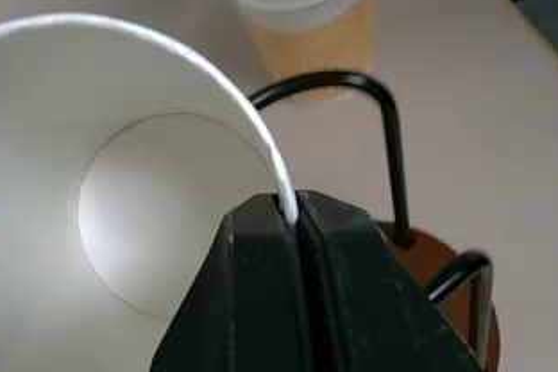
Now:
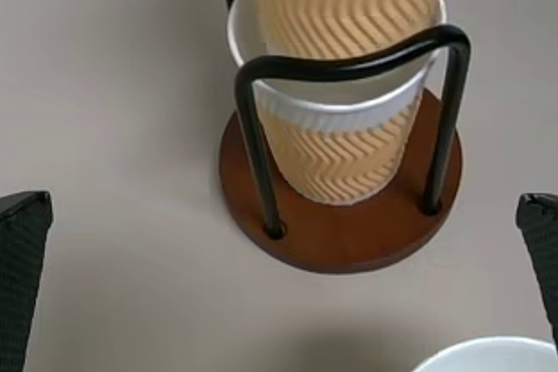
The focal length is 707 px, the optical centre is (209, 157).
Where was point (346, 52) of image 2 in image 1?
moved
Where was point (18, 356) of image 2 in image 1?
on the gripper
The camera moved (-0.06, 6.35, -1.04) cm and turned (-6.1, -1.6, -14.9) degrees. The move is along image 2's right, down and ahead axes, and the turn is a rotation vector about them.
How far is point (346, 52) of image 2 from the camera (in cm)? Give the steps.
In image 1: it moved, so can't triangulate
Estimated depth ≈ 20.2 cm
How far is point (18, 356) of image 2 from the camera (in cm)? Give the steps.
In image 1: it moves with the camera, so can't triangulate
Estimated depth ≈ 9.0 cm
